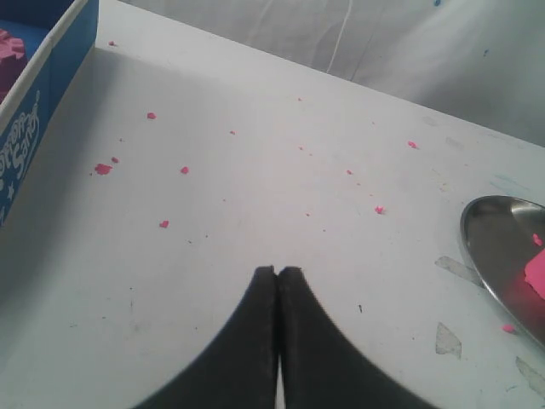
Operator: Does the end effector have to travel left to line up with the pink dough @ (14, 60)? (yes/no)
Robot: Yes.
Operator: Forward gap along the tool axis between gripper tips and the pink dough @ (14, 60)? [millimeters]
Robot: 305
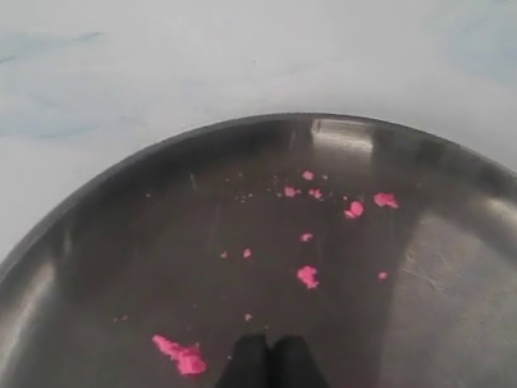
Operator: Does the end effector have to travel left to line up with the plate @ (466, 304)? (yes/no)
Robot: No.
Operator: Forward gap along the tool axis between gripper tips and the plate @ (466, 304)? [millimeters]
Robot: 112
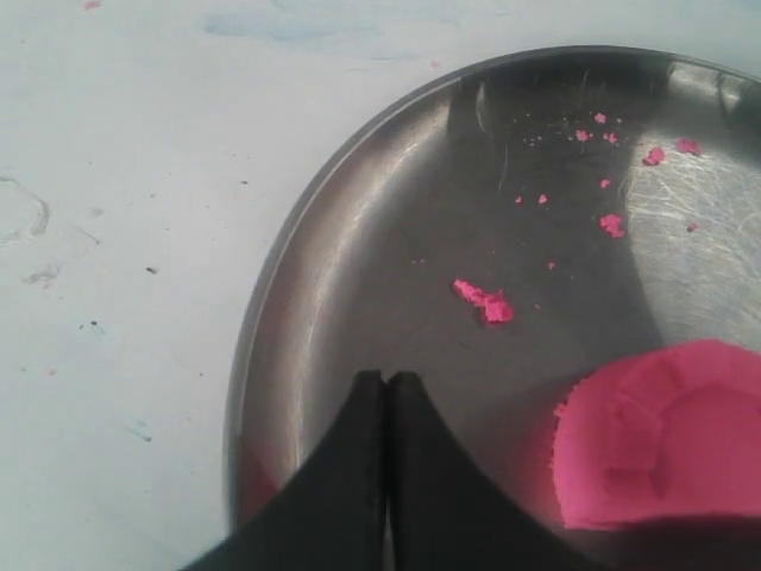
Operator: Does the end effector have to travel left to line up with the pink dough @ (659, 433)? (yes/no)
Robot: No.
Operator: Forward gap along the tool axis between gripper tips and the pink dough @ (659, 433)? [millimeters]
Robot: 9
